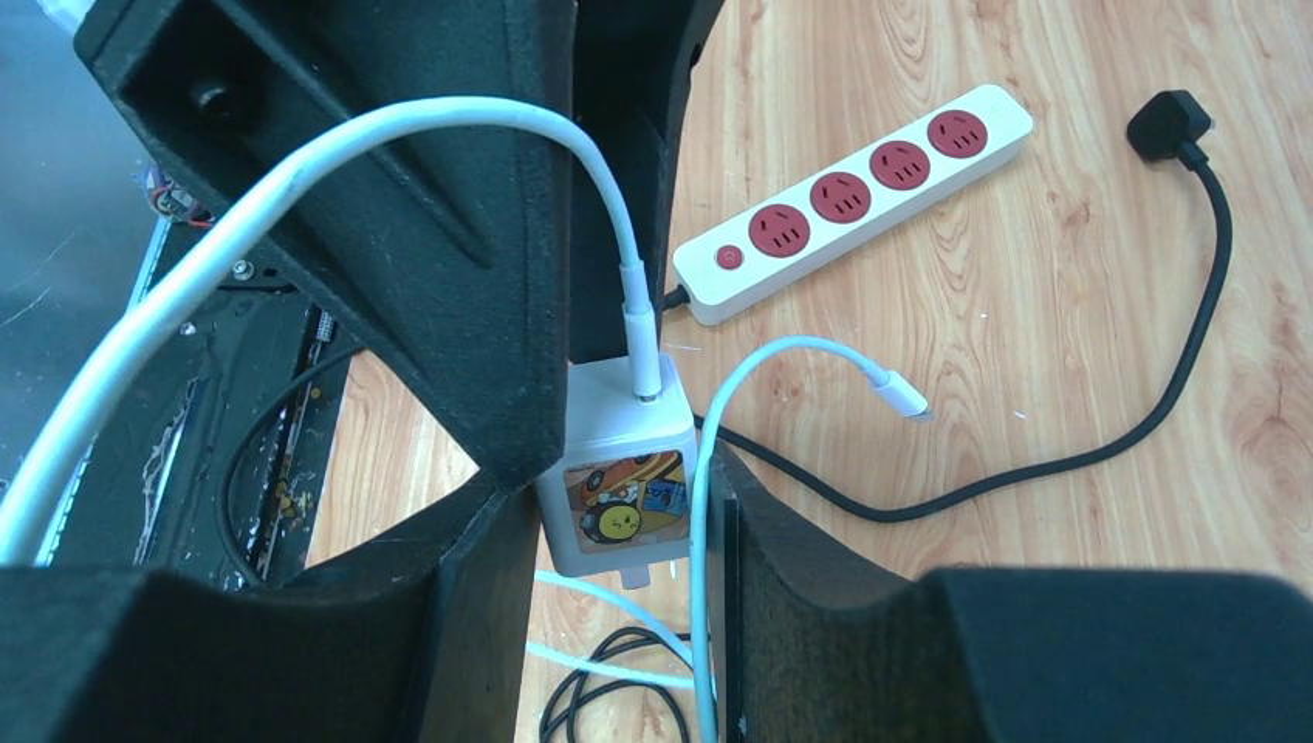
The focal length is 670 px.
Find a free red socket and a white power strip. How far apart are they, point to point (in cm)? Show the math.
Free red socket: at (841, 192), depth ≈ 40.8 cm
White power strip: at (750, 256), depth ≈ 39.9 cm
Difference in the image plane ≈ 7.0 cm
Depth difference = 40.8 - 39.9 = 0.9 cm
Straight-line distance = √(difference in the image plane² + depth difference²) = √(7.0² + 0.9²) = 7.1 cm
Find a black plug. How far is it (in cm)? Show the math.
Location: (1169, 124)
Edge pixels: (1163, 158), (1175, 91)
Apparent size = √((1175 - 1163)² + (158 - 91)²) = 68 px
Real size ≈ 4.0 cm
Depth = focal length · real size / apparent size = 670 · 4.0 / 68 = 39.4 cm
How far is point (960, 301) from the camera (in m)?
0.411
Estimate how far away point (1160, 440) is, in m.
0.374
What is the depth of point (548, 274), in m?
0.096
